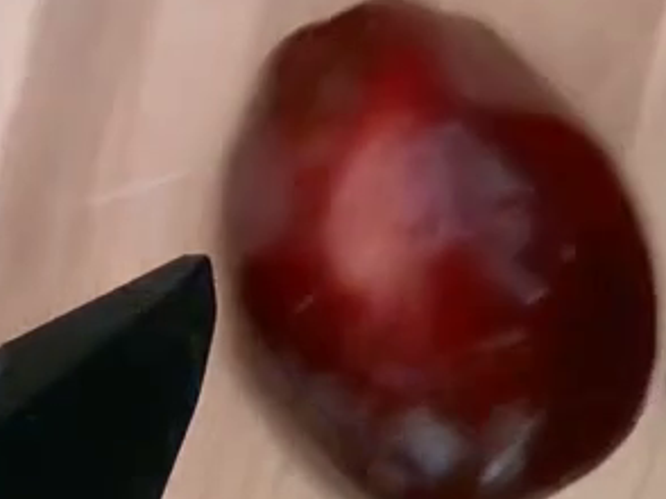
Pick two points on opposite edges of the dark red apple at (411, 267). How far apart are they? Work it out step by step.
Real size ≈ 6.5 cm
Opposite edges: (250, 333), (619, 183)
Size in the image = sqrt((619 - 250)^2 + (333 - 183)^2) = 398 px
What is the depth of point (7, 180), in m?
0.164
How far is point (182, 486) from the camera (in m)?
0.171
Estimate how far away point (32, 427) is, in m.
0.066
